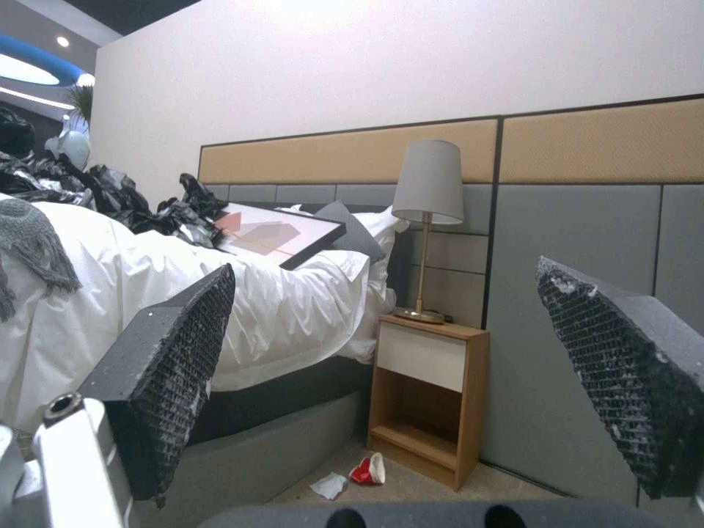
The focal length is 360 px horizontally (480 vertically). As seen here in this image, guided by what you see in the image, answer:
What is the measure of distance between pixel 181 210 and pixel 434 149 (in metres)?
1.09

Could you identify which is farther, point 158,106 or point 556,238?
point 158,106

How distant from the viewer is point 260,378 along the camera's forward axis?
98.4cm

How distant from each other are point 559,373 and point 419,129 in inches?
41.60

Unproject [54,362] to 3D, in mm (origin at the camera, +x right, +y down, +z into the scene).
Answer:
(-487, 121, 587)

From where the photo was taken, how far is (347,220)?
155.9 centimetres

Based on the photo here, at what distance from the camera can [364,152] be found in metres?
2.01

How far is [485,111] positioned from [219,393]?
1.50m

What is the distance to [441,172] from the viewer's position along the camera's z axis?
1.55 meters

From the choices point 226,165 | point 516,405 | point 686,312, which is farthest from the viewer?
point 226,165

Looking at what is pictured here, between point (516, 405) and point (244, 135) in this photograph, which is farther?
point (244, 135)

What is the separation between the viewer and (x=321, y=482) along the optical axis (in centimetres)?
122.7

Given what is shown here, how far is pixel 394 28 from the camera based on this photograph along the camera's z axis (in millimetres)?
2002

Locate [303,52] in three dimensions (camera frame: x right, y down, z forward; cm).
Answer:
(-31.2, -101.8, 230.2)

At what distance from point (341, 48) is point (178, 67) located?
5.125ft

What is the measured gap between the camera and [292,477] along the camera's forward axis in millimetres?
1153

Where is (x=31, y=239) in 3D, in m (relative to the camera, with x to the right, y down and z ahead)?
(-0.516, -0.030, 0.576)

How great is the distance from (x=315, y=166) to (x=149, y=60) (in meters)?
2.06

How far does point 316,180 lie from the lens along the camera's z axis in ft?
7.02

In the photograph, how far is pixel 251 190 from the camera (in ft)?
7.72

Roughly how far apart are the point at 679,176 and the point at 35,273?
1808 millimetres

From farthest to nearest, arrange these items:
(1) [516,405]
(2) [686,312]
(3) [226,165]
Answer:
1. (3) [226,165]
2. (1) [516,405]
3. (2) [686,312]

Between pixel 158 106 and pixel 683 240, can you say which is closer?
pixel 683 240
